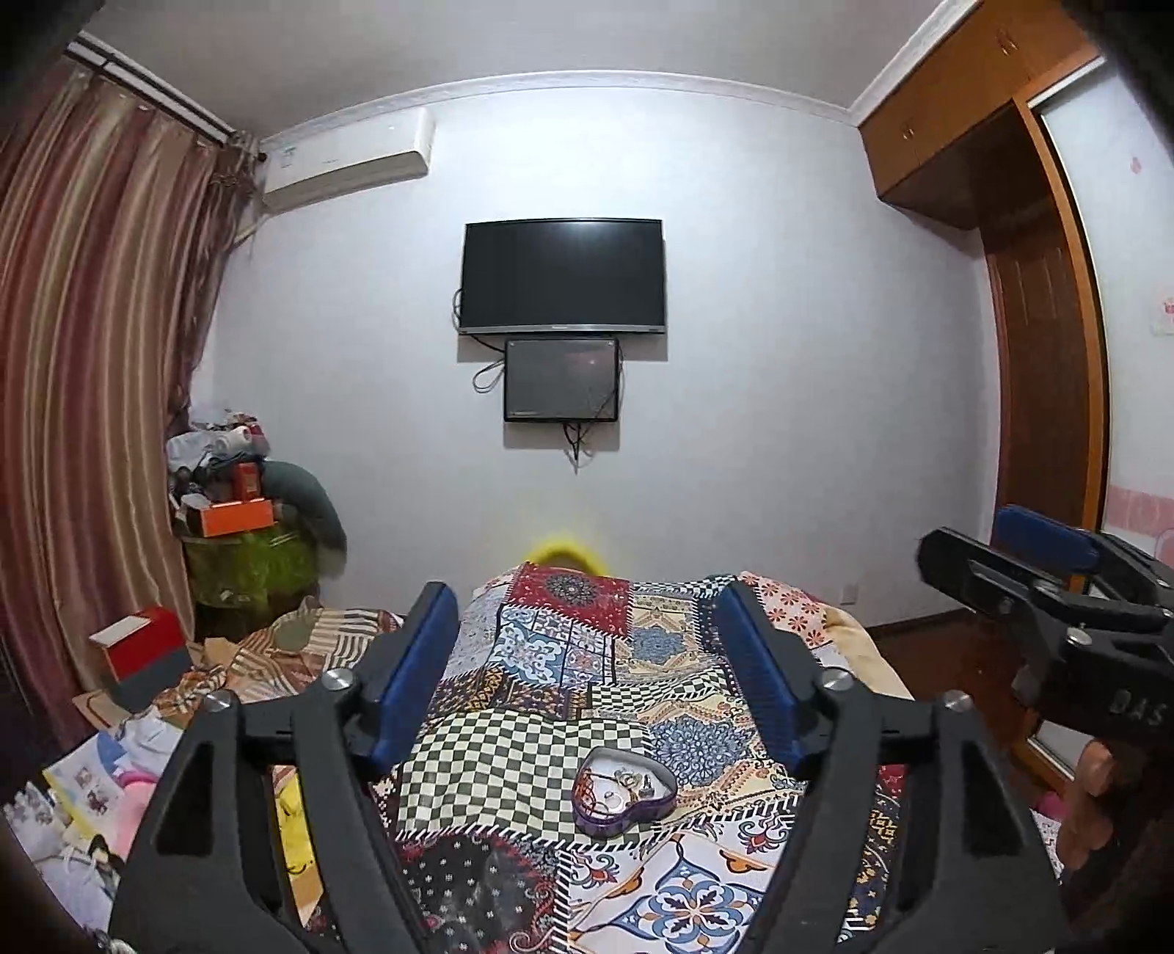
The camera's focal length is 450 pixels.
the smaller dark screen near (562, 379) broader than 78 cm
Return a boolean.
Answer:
false
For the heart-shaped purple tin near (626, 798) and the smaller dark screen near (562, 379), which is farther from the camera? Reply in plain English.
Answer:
Looking at the heart-shaped purple tin near (626, 798) and the smaller dark screen near (562, 379), the one further back is the smaller dark screen.
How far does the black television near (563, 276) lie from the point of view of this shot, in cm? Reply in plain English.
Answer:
From where the picture was taken, the black television near (563, 276) is about 146.3 cm away.
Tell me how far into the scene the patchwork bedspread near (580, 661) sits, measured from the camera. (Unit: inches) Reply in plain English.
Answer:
The distance between the lens and the patchwork bedspread near (580, 661) is 27.5 in.
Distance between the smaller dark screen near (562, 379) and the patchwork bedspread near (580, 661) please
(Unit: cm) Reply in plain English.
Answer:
The estimated distance from the patchwork bedspread near (580, 661) to the smaller dark screen near (562, 379) is 101.8 cm.
